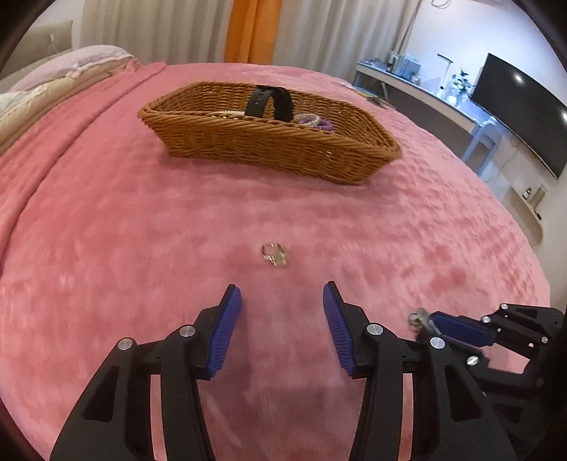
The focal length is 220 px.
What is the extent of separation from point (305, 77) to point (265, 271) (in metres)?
1.039

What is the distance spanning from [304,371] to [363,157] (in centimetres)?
18.6

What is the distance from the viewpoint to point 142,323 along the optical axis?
0.341 feet

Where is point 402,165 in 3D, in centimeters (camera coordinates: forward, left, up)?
(32.0, -20.3, 11.8)

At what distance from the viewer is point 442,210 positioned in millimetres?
258

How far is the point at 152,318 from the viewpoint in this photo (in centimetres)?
10.8

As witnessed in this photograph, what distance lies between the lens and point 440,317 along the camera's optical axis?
4.78 inches

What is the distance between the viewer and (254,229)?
16.9 centimetres

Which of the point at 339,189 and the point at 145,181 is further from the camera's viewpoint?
the point at 339,189

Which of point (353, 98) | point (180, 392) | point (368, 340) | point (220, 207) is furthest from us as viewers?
point (353, 98)

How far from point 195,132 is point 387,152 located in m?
0.191

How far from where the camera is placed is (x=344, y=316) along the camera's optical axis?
89mm

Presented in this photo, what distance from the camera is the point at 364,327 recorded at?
7.7cm

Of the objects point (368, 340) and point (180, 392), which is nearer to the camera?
point (180, 392)

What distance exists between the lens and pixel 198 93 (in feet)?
0.900

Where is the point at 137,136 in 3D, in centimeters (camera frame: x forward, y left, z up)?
(24.2, 21.2, 14.3)

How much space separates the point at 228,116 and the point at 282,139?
0.054 meters

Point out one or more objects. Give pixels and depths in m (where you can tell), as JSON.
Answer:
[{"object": "bed", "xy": [141, 220], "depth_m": 0.153}, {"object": "ring", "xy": [273, 254]}]
